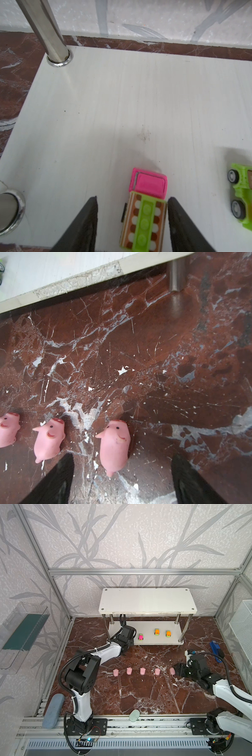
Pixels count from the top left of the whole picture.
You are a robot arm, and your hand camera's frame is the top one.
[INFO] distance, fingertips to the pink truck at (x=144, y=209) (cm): 1.1
